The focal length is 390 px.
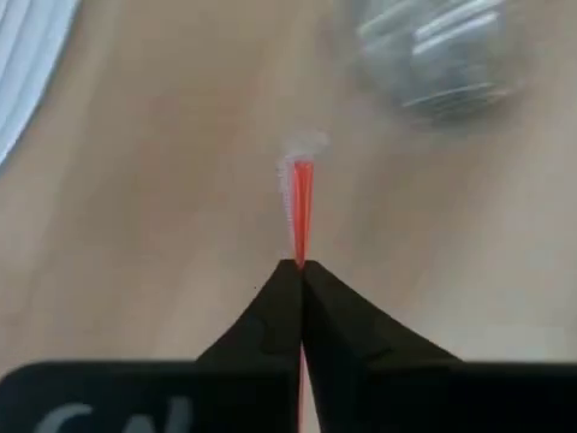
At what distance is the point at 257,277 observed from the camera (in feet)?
0.495

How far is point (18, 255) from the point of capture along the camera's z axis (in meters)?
0.127

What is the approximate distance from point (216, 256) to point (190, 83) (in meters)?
0.062

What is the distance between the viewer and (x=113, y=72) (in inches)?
4.81

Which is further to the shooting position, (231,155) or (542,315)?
(542,315)

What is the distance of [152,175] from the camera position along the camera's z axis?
0.132m

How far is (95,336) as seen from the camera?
5.50 inches

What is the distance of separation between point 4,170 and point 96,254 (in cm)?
4.1

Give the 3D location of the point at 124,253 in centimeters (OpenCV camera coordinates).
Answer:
(-5.9, 1.3, 13.6)

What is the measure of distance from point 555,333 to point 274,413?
0.208 metres

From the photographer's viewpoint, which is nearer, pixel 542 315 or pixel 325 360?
pixel 325 360

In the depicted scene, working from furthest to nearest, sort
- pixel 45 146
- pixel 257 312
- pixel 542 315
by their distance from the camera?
pixel 542 315 > pixel 45 146 > pixel 257 312

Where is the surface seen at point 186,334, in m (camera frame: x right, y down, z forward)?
(-0.040, 0.046, 0.149)

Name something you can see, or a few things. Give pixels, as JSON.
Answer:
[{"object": "orange handle", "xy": [301, 223]}]

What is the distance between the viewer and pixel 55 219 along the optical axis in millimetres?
127

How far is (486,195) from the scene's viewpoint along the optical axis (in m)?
0.170

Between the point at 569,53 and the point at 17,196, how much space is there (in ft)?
0.716

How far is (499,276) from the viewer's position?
0.592ft
